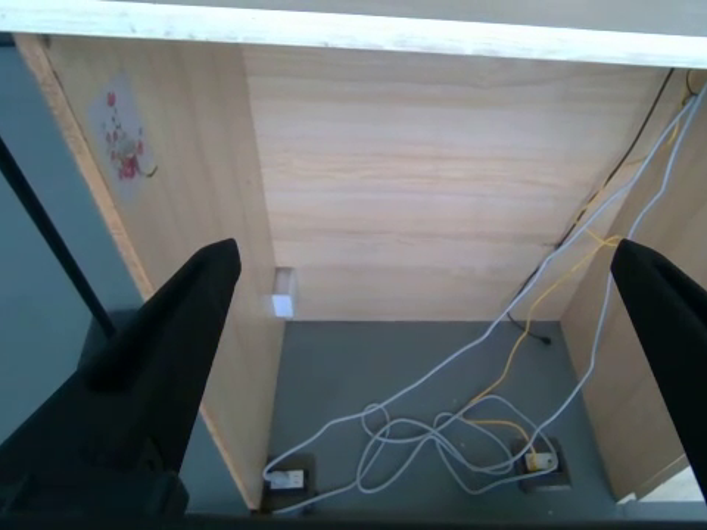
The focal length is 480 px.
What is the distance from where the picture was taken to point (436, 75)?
821 mm

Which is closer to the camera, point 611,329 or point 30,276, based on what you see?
point 611,329

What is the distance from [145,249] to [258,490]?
787 mm

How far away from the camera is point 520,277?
1203 millimetres

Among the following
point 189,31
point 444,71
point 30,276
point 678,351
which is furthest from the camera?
point 30,276

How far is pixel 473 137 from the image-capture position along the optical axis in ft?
2.979

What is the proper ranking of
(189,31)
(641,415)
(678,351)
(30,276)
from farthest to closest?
(30,276) > (641,415) > (189,31) > (678,351)

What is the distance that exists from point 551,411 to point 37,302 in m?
1.319

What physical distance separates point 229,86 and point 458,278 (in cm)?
72.6

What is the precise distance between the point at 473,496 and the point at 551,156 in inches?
29.08

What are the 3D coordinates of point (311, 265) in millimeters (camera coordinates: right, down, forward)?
(-93, 4, 1167)

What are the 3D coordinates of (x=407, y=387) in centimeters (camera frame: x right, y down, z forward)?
(13.6, 30.5, 120.5)

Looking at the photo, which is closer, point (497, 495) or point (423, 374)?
point (497, 495)

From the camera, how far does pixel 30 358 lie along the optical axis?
1226mm

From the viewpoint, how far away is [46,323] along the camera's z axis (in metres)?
1.284

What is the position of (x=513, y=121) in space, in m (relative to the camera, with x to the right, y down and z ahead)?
(0.292, -0.260, 0.880)

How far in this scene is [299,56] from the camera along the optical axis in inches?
31.54

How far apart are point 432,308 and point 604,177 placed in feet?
1.754

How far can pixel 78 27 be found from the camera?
0.231m

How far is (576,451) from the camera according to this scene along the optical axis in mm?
1107

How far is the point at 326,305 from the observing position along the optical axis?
1.282 m

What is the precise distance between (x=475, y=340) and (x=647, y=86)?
0.714 m

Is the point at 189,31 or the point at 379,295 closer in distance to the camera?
the point at 189,31
